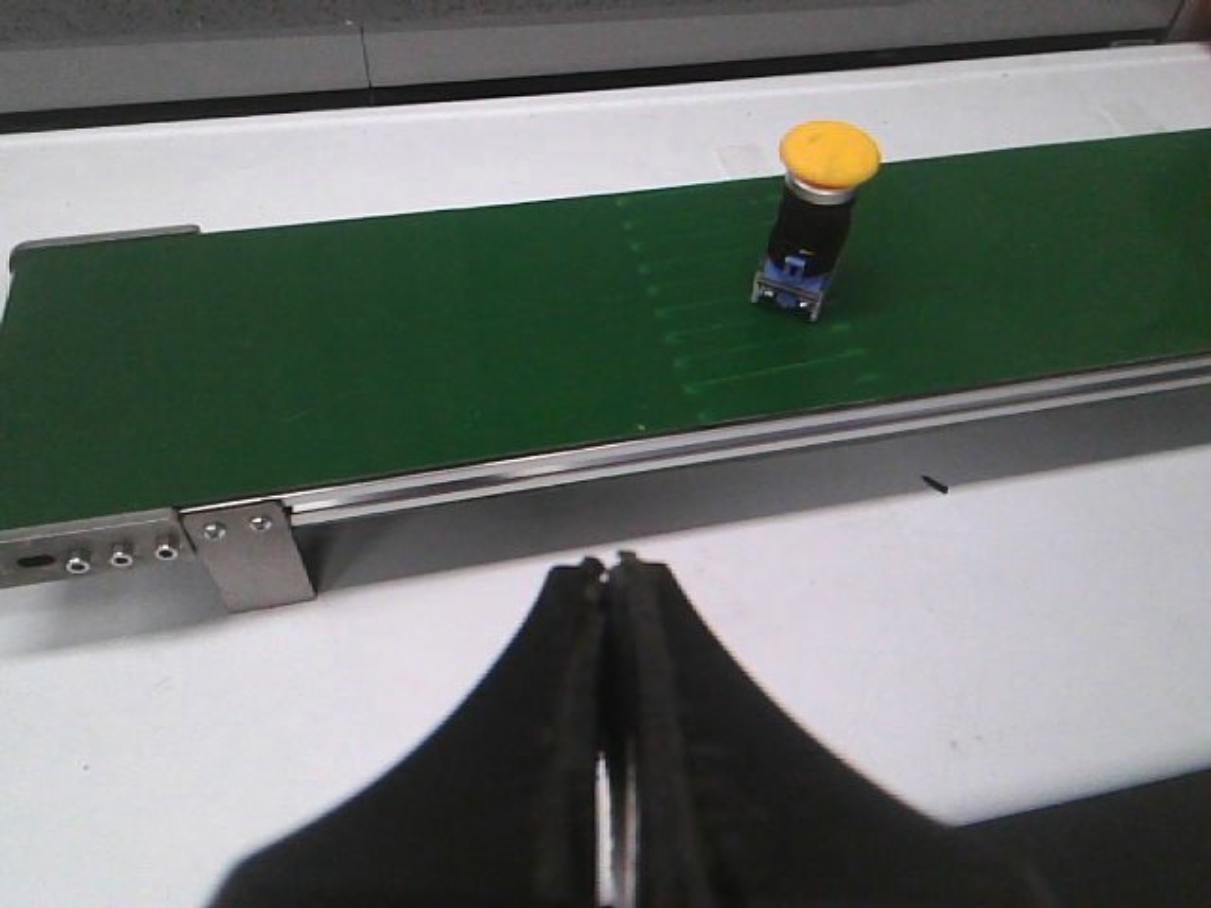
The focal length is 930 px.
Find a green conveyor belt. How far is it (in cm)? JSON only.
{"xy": [212, 367], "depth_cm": 36.8}
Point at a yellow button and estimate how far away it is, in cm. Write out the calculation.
Pixel: (825, 152)
Edge pixels: (782, 155), (878, 155)
Size in pixels = 878 − 782 = 96 px
Real size ≈ 3.5 cm
Distance from the camera = focal length × real size / size in pixels = 930 × 3.5 / 96 = 33.9 cm
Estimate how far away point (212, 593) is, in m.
0.380
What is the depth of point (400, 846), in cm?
6.1
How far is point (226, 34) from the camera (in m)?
0.552
